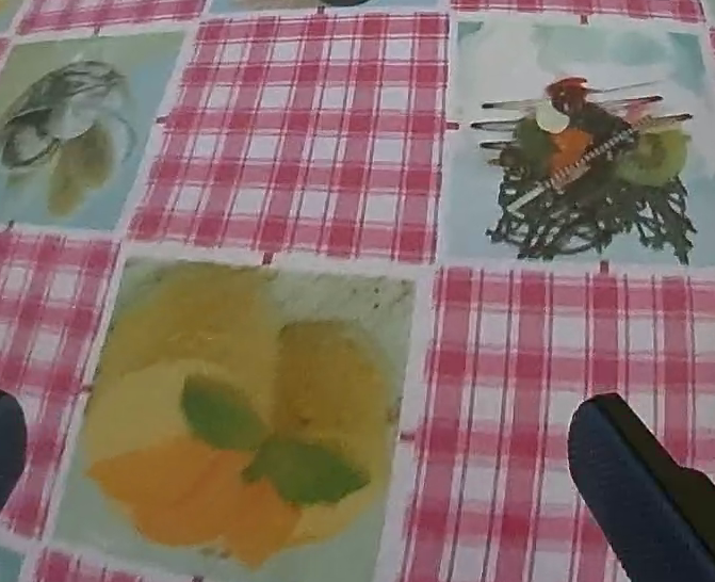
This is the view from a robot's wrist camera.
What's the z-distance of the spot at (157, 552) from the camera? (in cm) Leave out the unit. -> 19.9
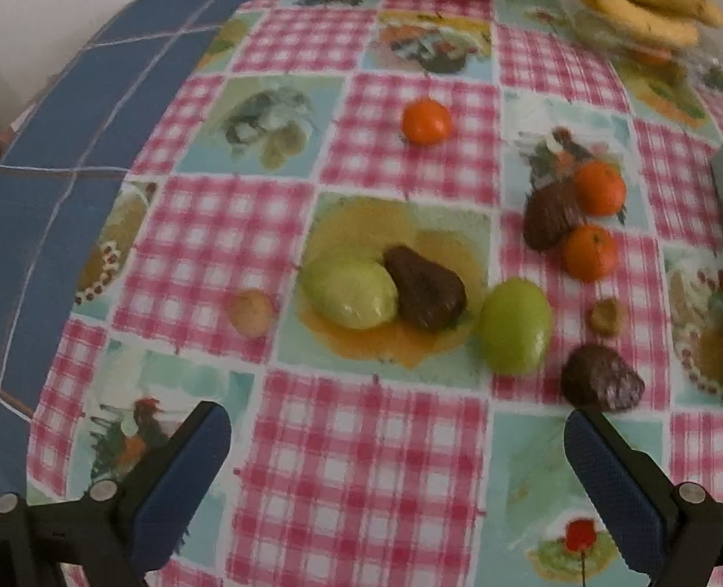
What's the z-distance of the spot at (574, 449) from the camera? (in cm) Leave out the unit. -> 9.2
